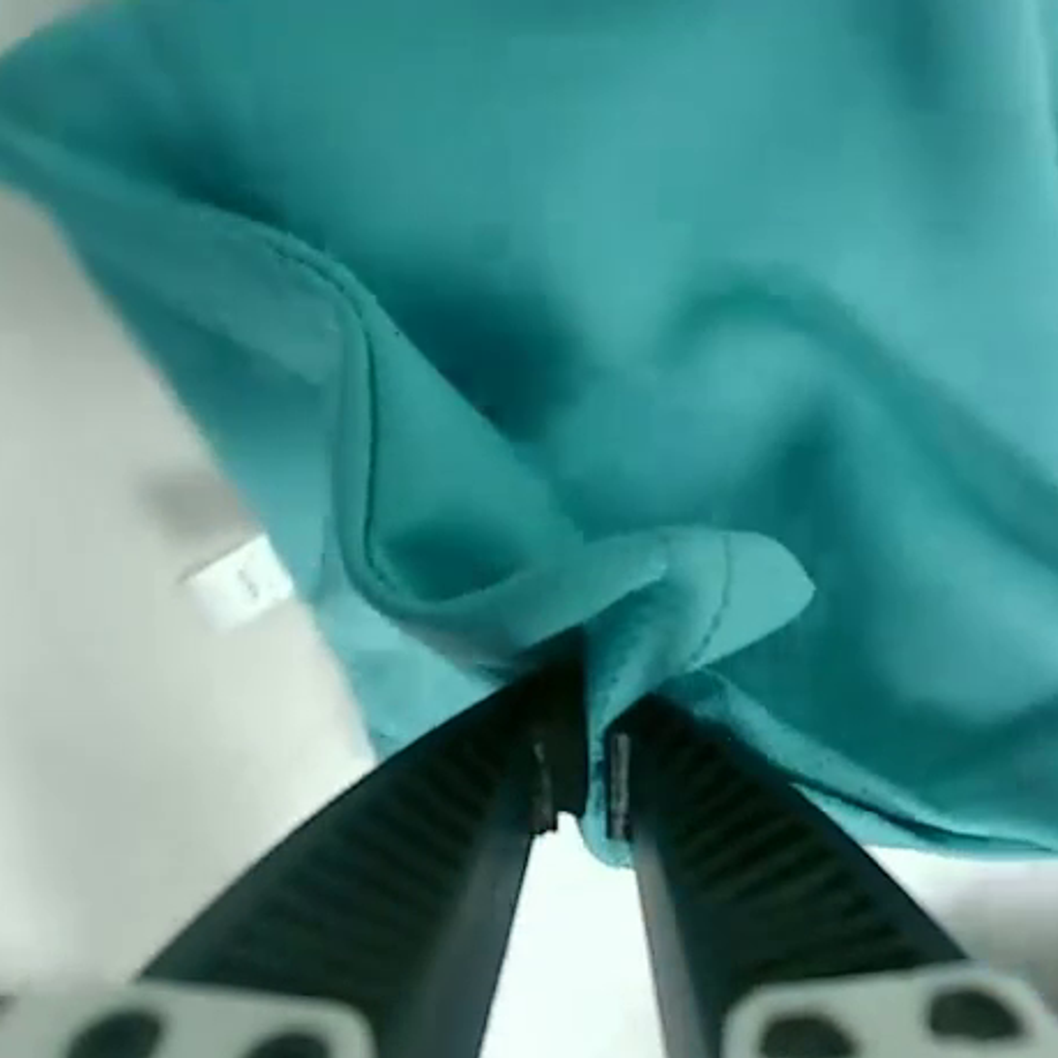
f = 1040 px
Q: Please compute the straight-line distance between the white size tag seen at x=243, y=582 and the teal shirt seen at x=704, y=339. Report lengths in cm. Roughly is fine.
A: Somewhere around 10 centimeters.
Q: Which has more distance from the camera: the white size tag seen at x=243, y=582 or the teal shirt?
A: The white size tag is further away.
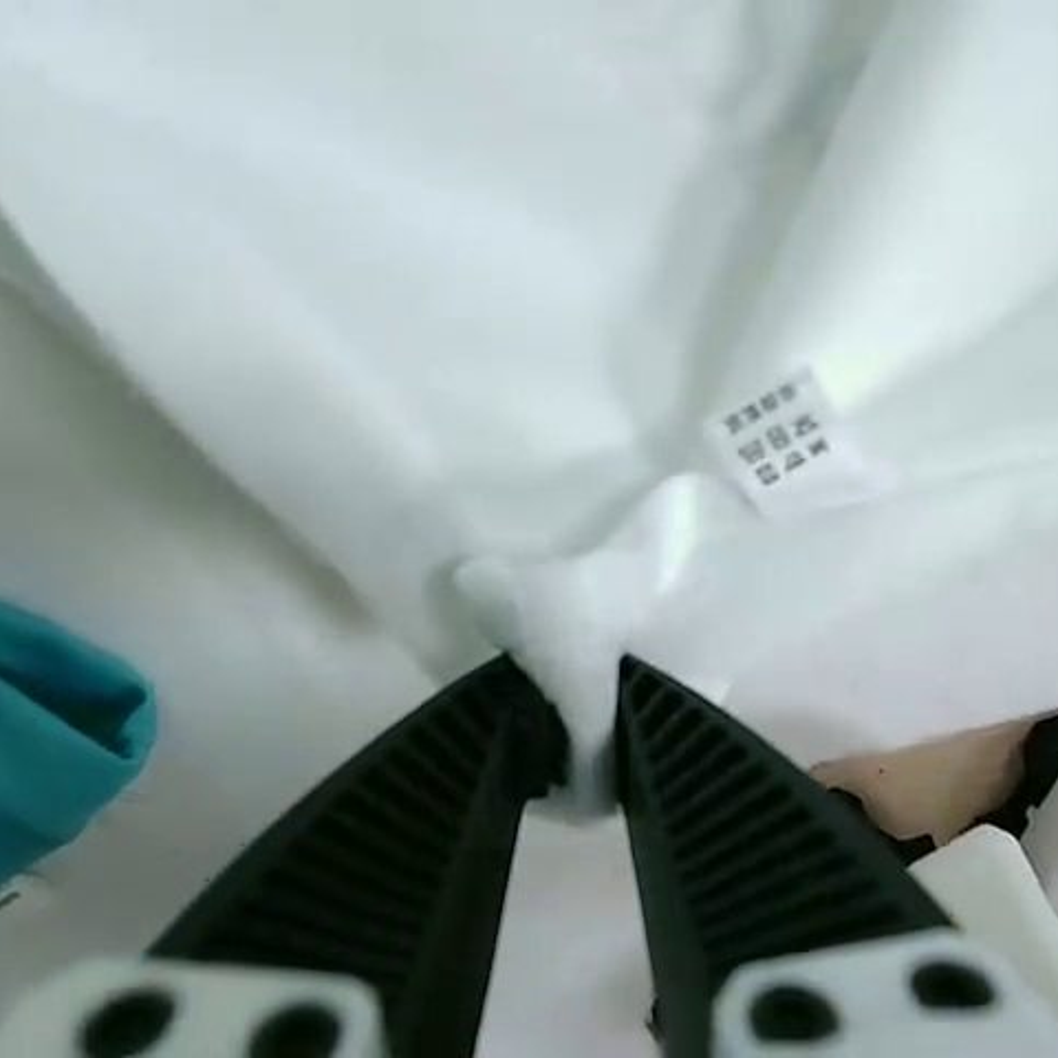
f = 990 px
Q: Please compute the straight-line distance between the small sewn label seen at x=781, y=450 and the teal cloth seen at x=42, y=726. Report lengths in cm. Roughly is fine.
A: Somewhere around 12 centimeters.
